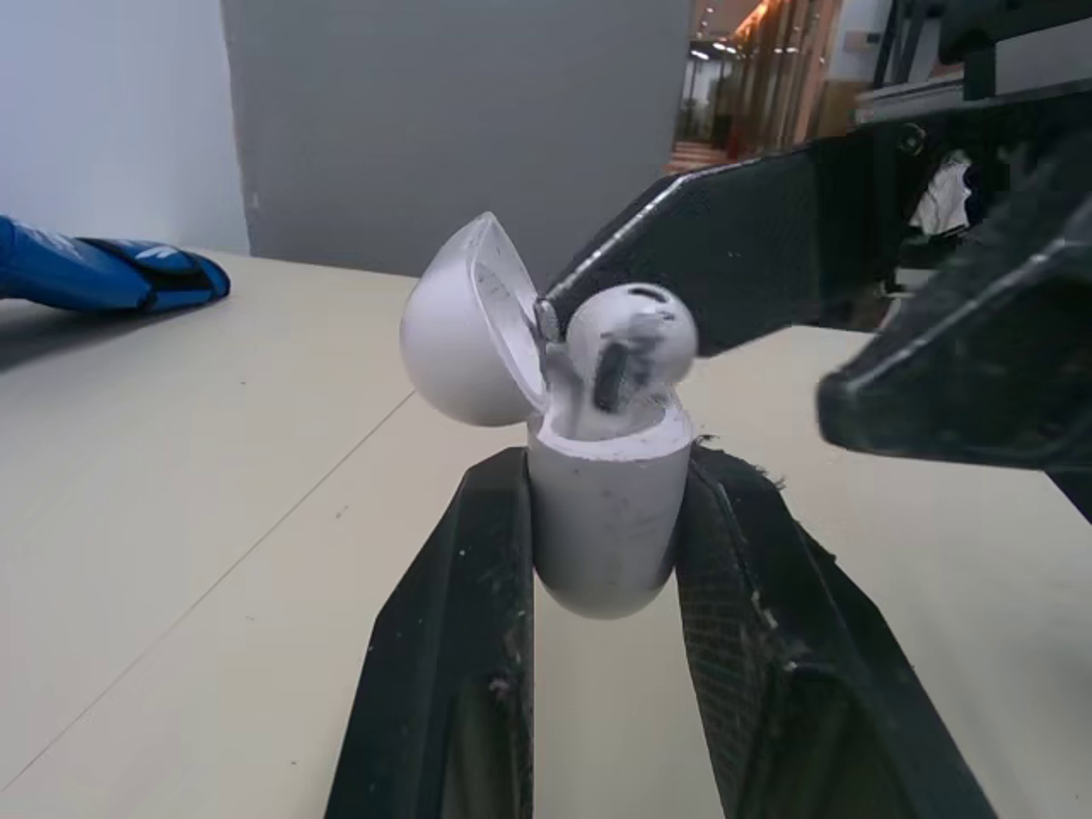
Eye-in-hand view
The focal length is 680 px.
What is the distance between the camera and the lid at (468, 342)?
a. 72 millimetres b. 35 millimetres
a.
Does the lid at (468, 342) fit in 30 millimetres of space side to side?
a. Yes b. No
a.
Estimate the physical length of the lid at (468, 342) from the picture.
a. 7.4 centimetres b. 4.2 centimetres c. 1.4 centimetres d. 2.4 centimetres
d.
